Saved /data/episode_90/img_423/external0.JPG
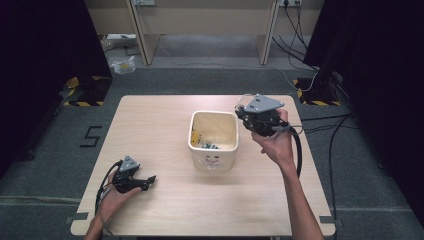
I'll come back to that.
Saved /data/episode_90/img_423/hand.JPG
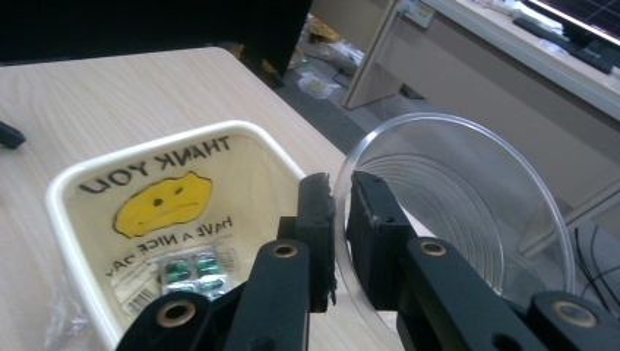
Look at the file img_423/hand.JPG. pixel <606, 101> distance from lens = 43.6 inches
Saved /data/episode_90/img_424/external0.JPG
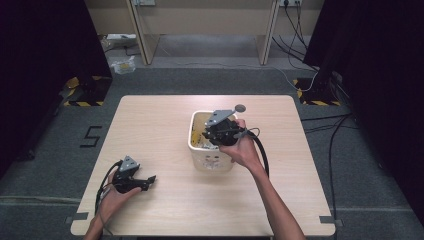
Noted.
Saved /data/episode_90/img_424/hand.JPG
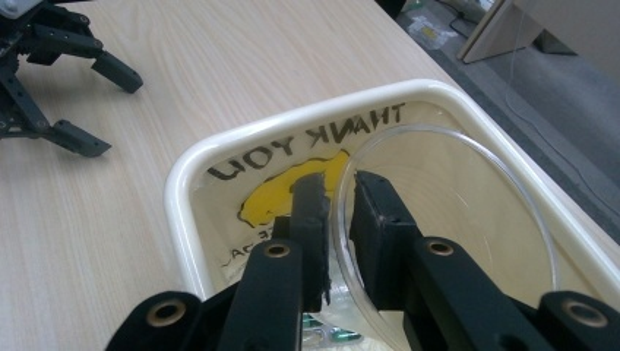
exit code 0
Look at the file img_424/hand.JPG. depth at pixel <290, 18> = 16.7 inches
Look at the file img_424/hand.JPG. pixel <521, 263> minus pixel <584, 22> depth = -40.0 inches
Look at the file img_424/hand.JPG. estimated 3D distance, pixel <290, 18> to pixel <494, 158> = 14.0 inches
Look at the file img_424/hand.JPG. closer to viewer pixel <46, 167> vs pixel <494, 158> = pixel <494, 158>
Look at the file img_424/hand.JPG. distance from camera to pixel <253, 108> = 13.1 inches
